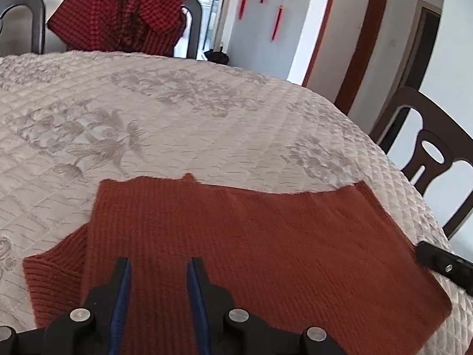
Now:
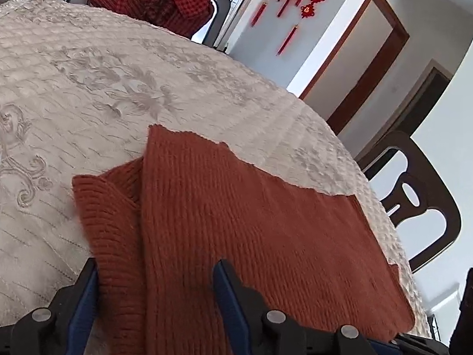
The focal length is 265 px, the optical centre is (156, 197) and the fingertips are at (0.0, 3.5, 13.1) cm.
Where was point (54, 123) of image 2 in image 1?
[17, 200]
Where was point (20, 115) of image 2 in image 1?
out of view
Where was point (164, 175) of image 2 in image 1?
[107, 236]
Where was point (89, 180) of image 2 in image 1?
[31, 265]
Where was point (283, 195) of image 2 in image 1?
[264, 212]
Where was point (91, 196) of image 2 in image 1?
[33, 279]
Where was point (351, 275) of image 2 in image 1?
[359, 280]
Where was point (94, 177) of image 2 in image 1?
[35, 260]
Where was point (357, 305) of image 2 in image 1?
[368, 313]
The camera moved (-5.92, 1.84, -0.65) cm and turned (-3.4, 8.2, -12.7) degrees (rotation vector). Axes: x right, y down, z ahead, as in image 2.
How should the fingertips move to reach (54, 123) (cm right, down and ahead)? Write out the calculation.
Match in image 1: (17, 200)
Lens distortion: too large to triangulate
Depth by eye ≈ 18.1 cm
Right of the camera ≈ -7.6 cm
Down from the camera ≈ -5.4 cm
From the fingertips = (right, down, depth) − fingertips = (-7.6, -5.4, 18.1) − (0.0, 3.5, 13.1) = (-7.6, -8.9, 5.0) cm
If I closed now, would that point be between the fingertips? no
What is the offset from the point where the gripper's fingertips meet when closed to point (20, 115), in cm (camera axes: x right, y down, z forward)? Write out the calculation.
Match in image 1: out of view, so can't triangulate
Depth by eye ≈ 17.2 cm
Right of the camera ≈ -10.1 cm
Down from the camera ≈ -6.0 cm
From the fingertips = (right, down, depth) − fingertips = (-10.1, -6.0, 17.2) − (0.0, 3.5, 13.1) = (-10.1, -9.5, 4.1) cm
If I closed now, would that point be between the fingertips? no
